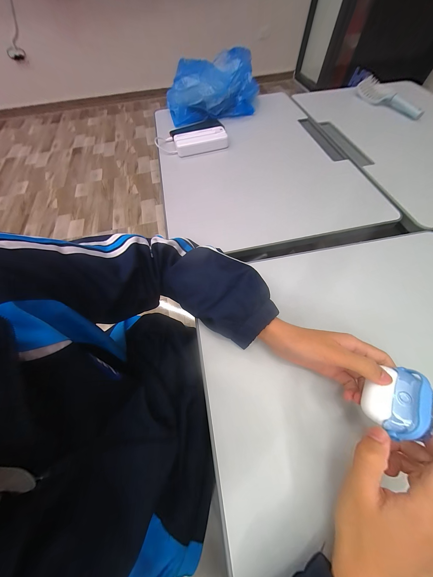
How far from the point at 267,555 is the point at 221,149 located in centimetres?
74.5

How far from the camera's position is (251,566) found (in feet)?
0.627

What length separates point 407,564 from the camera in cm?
13.6

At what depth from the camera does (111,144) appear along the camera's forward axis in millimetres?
1791

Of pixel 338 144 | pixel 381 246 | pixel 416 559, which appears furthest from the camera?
pixel 338 144

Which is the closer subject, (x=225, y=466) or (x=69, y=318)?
(x=69, y=318)

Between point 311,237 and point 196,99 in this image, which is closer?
point 311,237

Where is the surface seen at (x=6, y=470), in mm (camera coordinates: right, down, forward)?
(-121, 105, 107)

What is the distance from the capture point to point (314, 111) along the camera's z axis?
74.2 centimetres

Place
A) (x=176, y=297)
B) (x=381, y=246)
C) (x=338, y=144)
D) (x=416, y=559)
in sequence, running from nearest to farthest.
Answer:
(x=416, y=559) → (x=176, y=297) → (x=381, y=246) → (x=338, y=144)

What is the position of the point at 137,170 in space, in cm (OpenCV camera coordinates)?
(-66.4, -99.2, 156.0)

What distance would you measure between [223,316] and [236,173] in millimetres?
550

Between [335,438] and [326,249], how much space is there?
0.985ft

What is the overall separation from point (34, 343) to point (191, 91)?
693 millimetres

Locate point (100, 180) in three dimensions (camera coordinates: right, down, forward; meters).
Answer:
(-0.890, -0.829, 1.430)

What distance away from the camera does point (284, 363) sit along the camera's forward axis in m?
0.271

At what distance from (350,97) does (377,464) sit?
41.20 inches

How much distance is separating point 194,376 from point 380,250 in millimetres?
431

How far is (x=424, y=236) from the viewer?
35.9 cm

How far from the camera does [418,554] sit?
5.23 inches

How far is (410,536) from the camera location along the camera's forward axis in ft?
0.442

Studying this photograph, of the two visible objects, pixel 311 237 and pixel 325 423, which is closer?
pixel 325 423

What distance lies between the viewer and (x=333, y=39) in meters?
1.507
